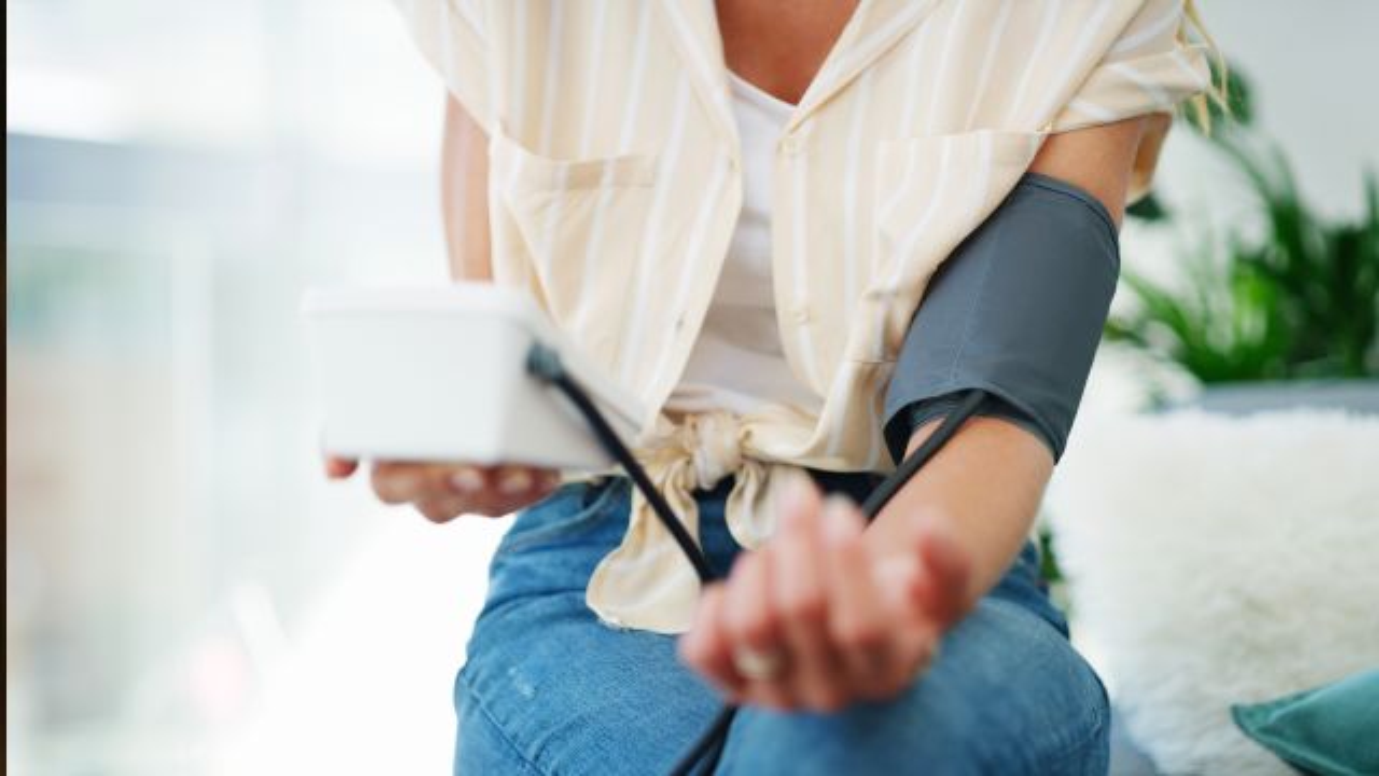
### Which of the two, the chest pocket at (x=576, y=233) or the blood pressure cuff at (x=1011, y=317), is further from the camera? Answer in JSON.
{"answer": "chest pocket"}

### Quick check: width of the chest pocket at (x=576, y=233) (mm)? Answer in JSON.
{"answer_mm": 128}

